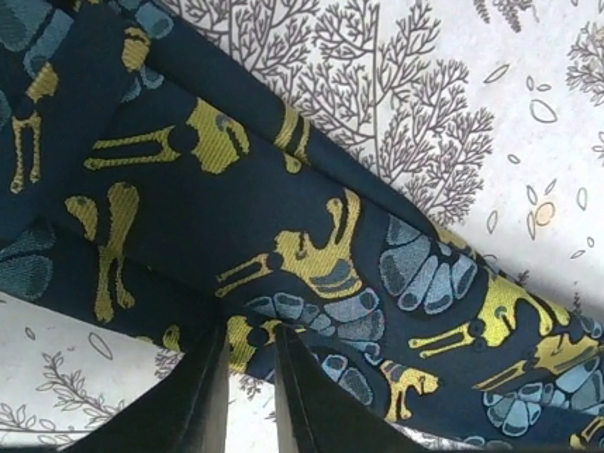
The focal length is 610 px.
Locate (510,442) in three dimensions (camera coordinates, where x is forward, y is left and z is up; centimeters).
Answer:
(20.8, -7.1, -7.4)

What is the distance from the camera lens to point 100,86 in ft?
0.362

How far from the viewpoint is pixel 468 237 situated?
0.571ft

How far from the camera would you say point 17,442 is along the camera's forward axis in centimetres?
13.8

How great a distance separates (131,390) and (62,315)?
28mm

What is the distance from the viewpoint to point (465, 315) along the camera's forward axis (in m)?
0.175

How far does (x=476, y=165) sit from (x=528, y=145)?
0.66 inches

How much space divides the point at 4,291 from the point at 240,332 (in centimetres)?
5.6

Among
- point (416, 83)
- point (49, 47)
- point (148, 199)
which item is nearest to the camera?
point (49, 47)

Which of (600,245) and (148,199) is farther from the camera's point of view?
(600,245)

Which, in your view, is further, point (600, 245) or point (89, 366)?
point (600, 245)

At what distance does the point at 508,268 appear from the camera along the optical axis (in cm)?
18.6

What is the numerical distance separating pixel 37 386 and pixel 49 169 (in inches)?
2.16

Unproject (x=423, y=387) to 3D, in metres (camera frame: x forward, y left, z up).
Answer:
(0.183, -0.036, -0.049)

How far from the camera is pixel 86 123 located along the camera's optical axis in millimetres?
112

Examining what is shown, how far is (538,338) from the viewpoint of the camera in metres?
0.192

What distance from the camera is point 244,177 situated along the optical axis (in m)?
0.131

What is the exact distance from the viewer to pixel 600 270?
0.675 feet

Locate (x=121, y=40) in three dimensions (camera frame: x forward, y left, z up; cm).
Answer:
(10.9, 3.3, 3.4)

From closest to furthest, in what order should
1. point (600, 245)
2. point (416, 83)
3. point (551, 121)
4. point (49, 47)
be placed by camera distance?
point (49, 47), point (416, 83), point (551, 121), point (600, 245)

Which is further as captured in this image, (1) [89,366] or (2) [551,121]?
(2) [551,121]

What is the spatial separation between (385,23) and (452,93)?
27 mm

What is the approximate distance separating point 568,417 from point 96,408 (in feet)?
0.542
